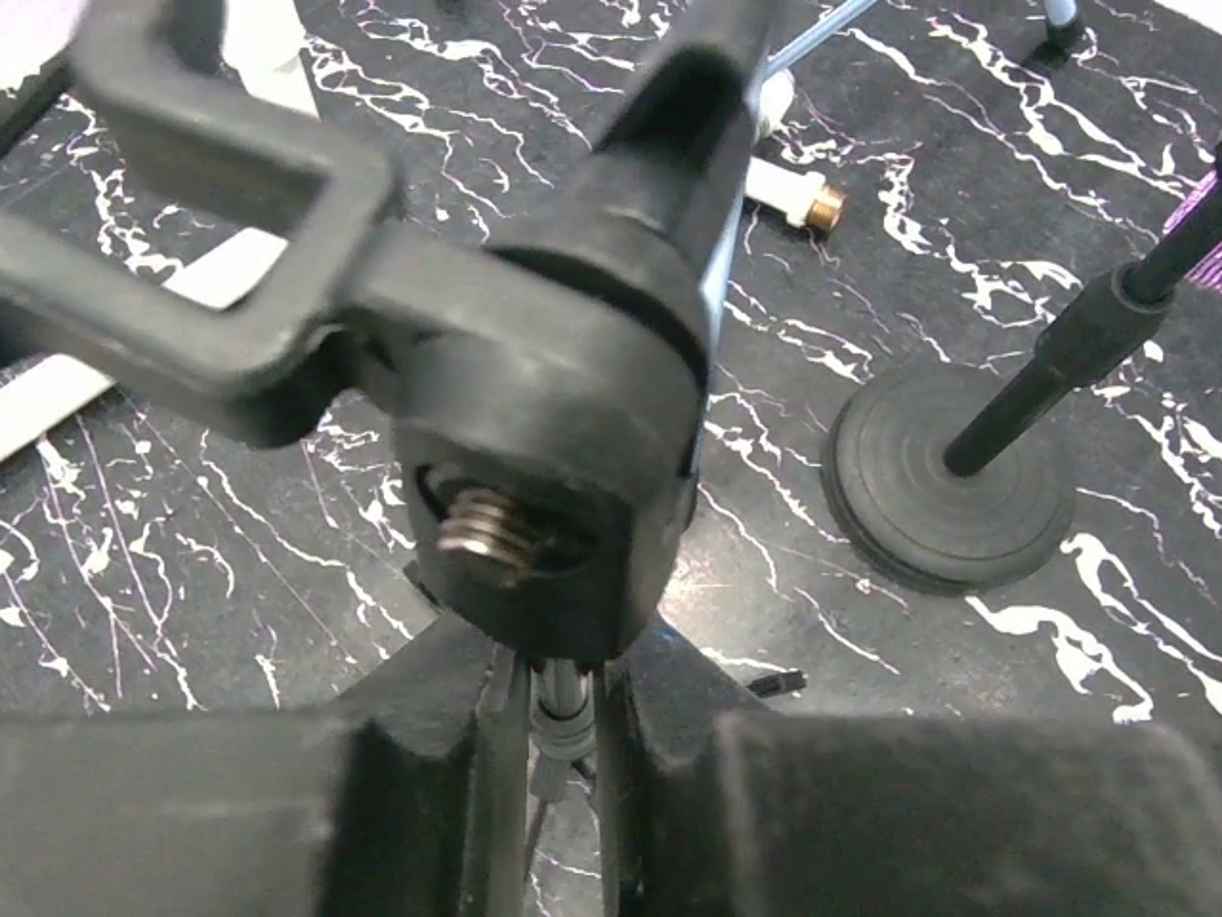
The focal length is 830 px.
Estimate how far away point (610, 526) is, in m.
0.059
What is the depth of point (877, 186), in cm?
44.2
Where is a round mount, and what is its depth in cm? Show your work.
Location: (951, 533)
Edge pixels: (856, 394), (1031, 570)
Size in the image = √((1031 - 856)² + (570 - 394)²) = 248 px
Actual size ≈ 10.6 cm
Depth = focal length × actual size / size in the image = 830 × 10.6 / 248 = 35.5 cm
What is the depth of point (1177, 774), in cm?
3.3
